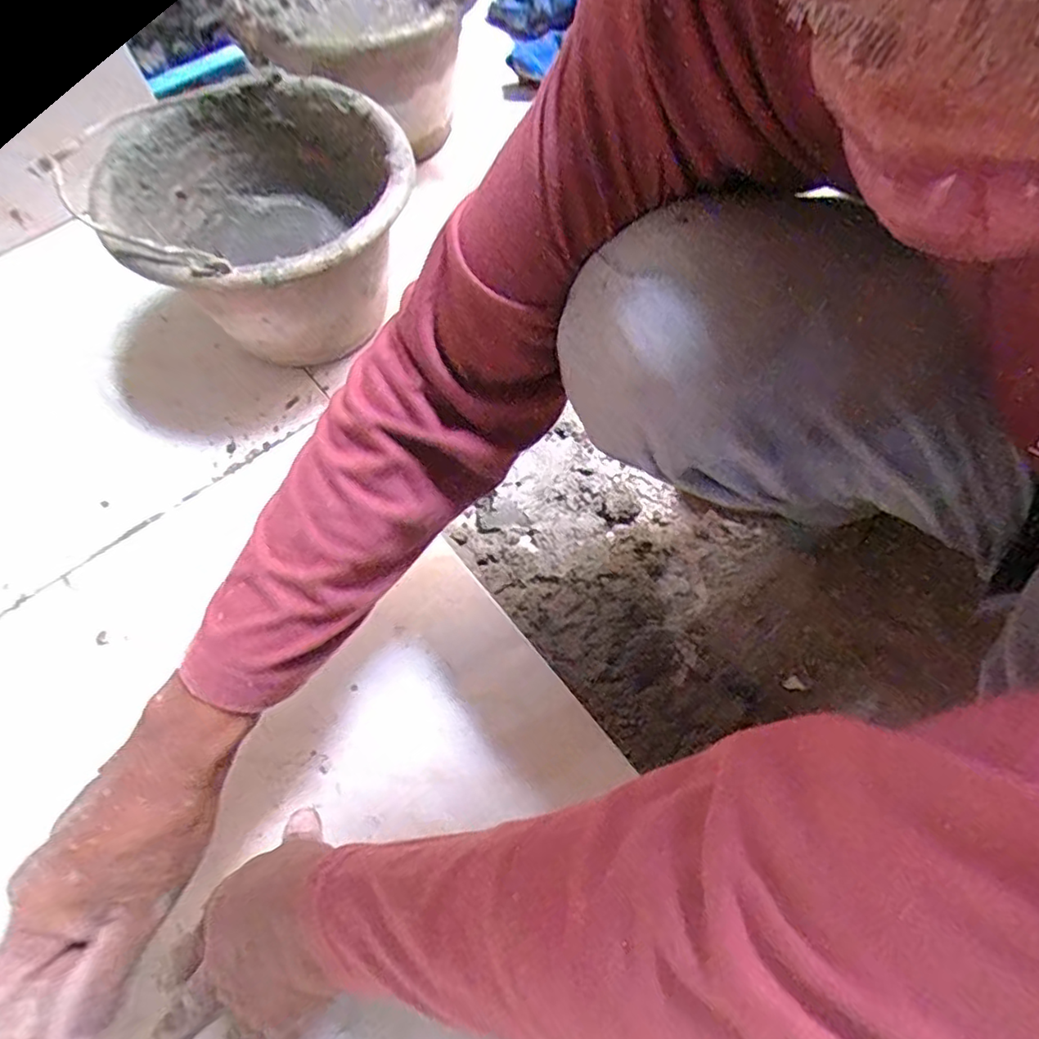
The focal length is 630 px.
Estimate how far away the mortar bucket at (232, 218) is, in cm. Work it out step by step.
Edges: (52, 181), (416, 181)
Actual size ≈ 33.0 cm
Apparent size = 416 - 52 = 364 px
Distance = focal length * actual size / apparent size = 630 * 33.0 / 364 = 57.1 cm
